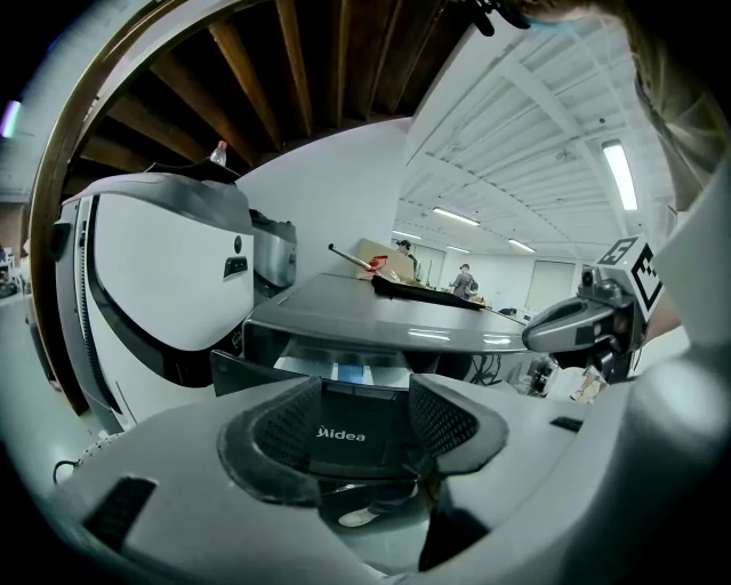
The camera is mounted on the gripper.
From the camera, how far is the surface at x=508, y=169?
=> 64.0 inches.
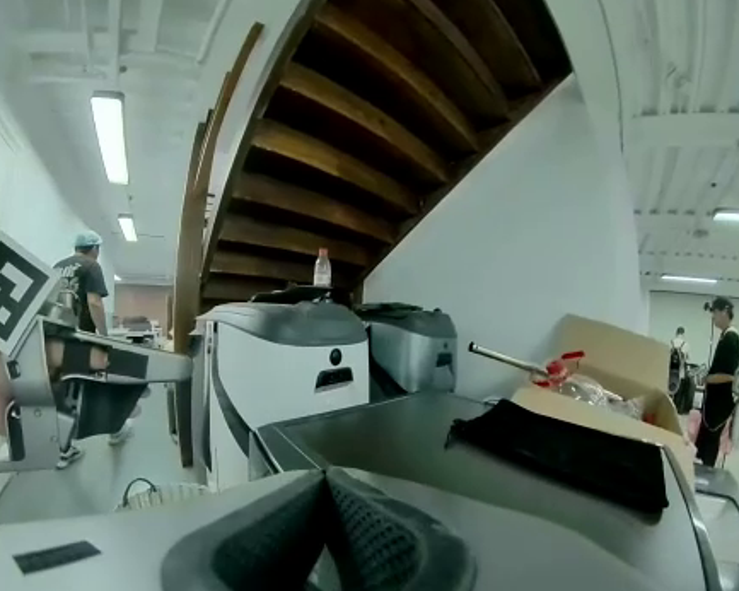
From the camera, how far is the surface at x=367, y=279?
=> 83.1 inches.
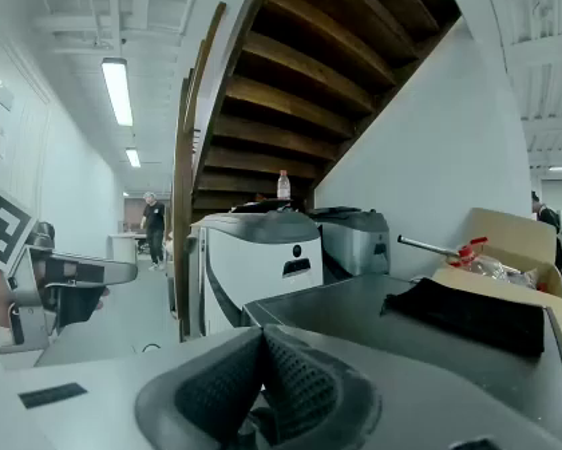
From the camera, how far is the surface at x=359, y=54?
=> 39.8 inches.
